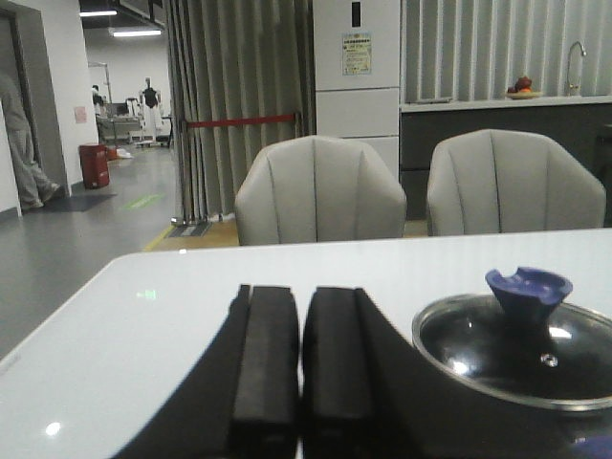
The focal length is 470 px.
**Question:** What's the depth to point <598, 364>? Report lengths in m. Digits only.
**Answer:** 0.326

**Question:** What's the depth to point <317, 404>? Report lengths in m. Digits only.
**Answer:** 0.080

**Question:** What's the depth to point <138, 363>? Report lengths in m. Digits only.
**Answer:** 0.528

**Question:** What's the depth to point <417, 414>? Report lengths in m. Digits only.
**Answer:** 0.071

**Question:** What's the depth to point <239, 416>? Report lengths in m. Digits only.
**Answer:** 0.075

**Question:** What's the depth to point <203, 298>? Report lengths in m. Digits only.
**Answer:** 0.686

